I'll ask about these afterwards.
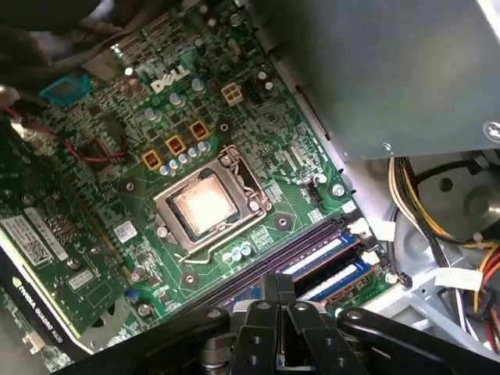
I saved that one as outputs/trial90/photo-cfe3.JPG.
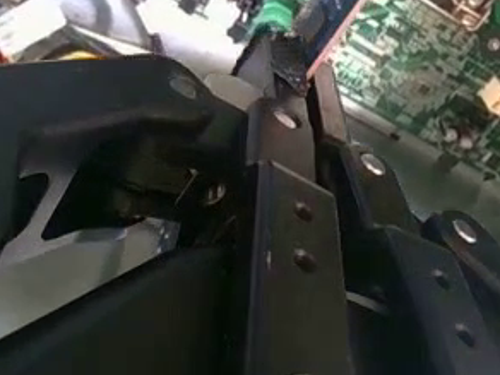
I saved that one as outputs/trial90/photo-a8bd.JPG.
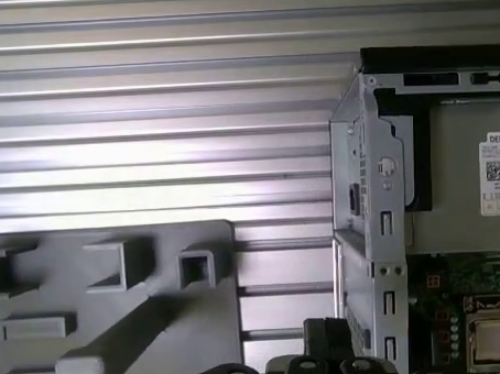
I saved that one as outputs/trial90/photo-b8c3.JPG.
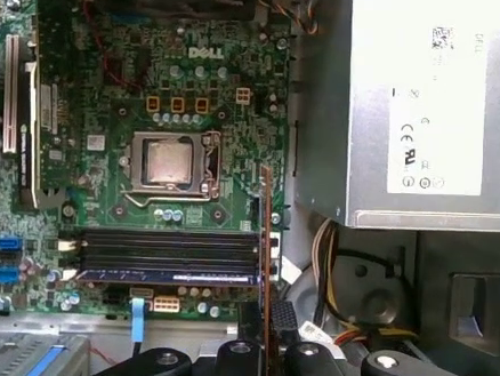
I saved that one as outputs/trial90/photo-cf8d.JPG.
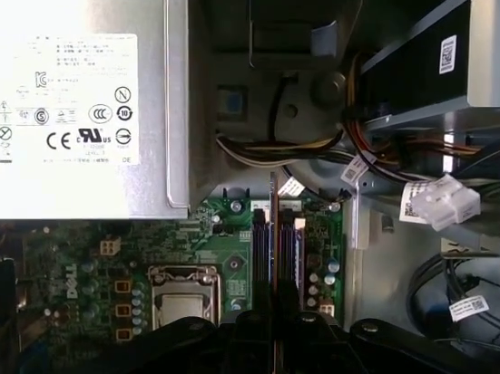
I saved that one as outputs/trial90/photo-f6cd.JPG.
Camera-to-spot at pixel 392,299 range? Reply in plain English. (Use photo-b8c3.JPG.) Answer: The camera is separated from the spot at pixel 392,299 by 20.0 cm.
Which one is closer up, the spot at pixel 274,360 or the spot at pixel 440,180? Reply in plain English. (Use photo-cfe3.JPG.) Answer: Of the spot at pixel 274,360 and the spot at pixel 440,180, nearest the camera position is the spot at pixel 274,360.
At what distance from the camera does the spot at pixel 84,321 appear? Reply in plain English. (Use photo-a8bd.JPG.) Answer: The camera is separated from the spot at pixel 84,321 by 7.1 cm.
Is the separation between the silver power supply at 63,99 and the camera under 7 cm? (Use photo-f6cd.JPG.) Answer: no
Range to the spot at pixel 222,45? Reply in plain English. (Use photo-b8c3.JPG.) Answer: The camera's distance to the spot at pixel 222,45 comes out to 37.9 cm.
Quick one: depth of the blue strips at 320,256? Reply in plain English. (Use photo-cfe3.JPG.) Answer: From where the picture was taken, the blue strips at 320,256 are about 18.7 cm away.
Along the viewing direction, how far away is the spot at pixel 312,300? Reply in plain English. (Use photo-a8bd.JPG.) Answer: By my estimate, the spot at pixel 312,300 is 7.9 cm from the camera.
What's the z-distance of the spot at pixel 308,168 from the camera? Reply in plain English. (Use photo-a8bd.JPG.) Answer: The distance between the lens and the spot at pixel 308,168 is 11.5 cm.
